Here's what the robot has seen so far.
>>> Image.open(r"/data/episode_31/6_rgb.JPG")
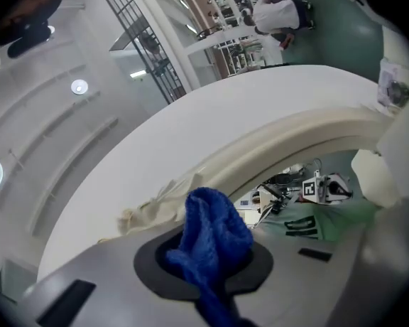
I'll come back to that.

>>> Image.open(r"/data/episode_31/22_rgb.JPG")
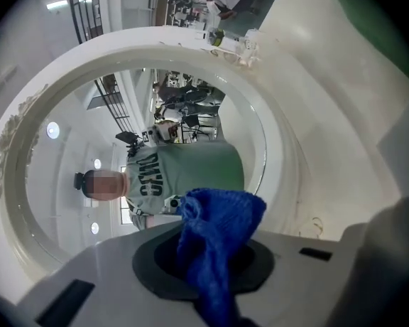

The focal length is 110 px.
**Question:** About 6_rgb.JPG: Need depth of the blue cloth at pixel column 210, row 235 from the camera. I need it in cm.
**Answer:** Approximately 6.7 cm.

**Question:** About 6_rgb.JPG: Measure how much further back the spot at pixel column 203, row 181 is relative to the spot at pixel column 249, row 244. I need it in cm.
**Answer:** The spot at pixel column 203, row 181 sits 5.1 cm further back.

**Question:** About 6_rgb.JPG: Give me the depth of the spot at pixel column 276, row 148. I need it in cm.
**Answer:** The depth is 11.6 cm.

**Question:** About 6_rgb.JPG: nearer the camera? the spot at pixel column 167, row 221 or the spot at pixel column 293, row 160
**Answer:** The nearer one is the spot at pixel column 167, row 221.

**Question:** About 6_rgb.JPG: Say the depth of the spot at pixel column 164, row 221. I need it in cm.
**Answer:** Roughly 9.3 cm.

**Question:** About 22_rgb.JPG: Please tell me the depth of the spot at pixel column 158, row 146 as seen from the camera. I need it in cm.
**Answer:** 56.5 cm from the camera.

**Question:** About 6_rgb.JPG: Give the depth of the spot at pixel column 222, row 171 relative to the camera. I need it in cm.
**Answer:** Looks like 11.4 cm.

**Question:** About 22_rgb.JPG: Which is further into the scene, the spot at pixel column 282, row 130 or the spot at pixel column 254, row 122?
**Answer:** The spot at pixel column 254, row 122.

